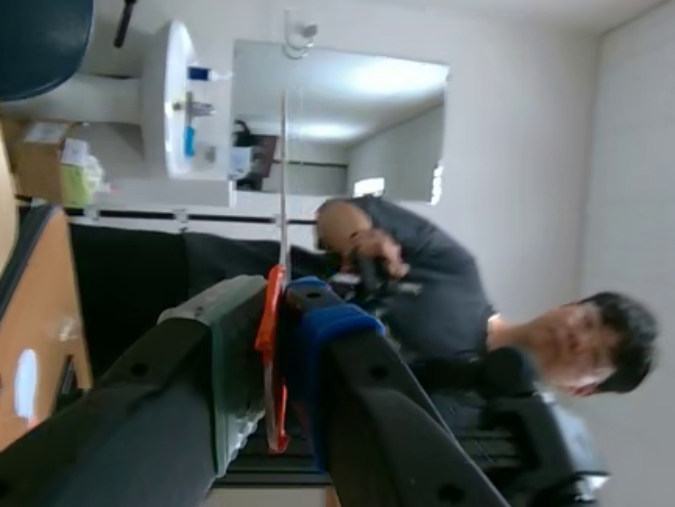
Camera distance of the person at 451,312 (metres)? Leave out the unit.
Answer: 1.15
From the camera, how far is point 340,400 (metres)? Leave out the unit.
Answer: 0.09
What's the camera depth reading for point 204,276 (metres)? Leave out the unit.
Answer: 1.12
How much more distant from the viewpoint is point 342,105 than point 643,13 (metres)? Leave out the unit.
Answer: 0.50
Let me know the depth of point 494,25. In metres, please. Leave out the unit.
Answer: 2.71
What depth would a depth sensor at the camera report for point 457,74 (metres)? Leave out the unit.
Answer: 2.71
